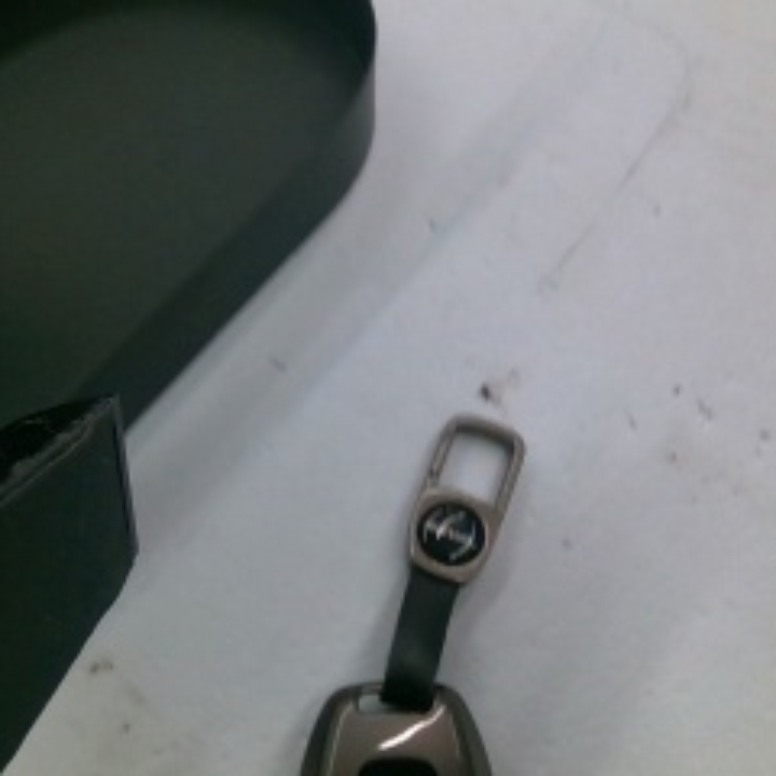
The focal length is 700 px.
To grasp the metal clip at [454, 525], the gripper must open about 1.9 centimeters.
